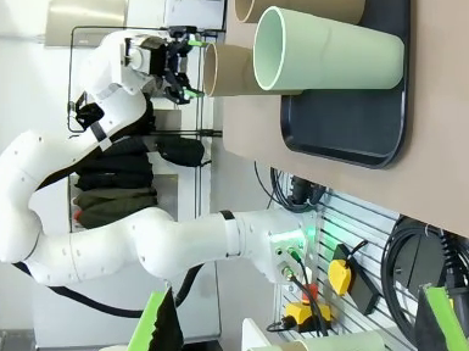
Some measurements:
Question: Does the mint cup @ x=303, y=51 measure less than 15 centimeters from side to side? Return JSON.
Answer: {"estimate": true}

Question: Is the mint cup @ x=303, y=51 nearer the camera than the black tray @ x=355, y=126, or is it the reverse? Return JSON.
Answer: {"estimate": "mint cup"}

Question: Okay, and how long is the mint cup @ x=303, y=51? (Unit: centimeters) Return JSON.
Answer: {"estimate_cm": 17.1}

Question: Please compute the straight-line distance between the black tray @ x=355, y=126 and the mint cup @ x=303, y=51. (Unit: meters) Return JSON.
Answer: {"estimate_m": 0.194}

